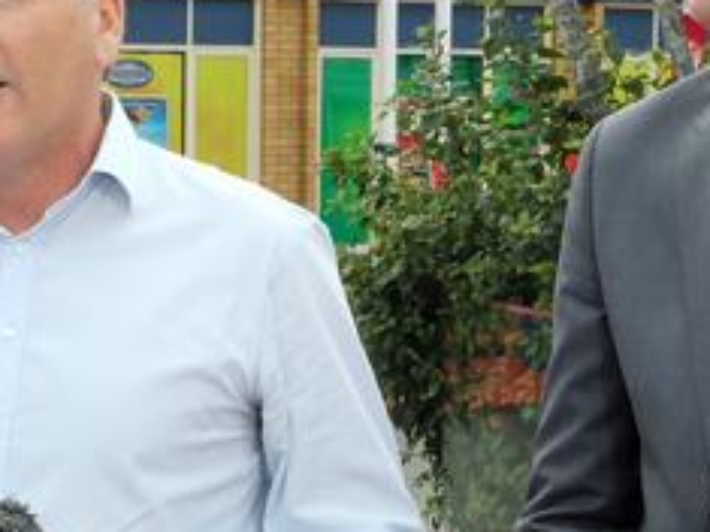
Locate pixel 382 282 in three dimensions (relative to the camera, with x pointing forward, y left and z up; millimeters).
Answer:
(11410, -121, -74)

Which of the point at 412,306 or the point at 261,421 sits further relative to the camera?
the point at 412,306

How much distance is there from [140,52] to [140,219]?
21716 millimetres

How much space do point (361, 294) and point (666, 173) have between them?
7.99 m

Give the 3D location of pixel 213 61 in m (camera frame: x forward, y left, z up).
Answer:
(25.22, 1.42, 2.04)

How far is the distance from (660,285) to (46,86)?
0.94 m

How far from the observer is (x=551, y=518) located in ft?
12.0

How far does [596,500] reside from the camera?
3.62m

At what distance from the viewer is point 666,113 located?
3.67m

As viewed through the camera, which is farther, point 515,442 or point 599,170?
point 515,442

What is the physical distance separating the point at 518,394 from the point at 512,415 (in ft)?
0.32

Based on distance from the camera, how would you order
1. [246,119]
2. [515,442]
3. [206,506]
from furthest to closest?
[246,119] → [515,442] → [206,506]

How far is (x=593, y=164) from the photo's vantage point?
12.2 feet

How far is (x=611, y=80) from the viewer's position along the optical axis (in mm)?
11569

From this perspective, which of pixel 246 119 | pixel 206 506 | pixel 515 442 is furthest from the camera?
pixel 246 119

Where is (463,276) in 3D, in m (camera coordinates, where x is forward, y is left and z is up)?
(11.04, -0.47, -0.05)

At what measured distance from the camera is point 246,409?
316cm

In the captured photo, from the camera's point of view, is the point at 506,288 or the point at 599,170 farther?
the point at 506,288

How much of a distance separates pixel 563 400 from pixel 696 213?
344 mm

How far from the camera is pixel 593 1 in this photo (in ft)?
91.6

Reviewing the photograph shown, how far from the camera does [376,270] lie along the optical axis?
11477 millimetres

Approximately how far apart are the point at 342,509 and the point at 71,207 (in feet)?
1.69

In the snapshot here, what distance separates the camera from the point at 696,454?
341 cm
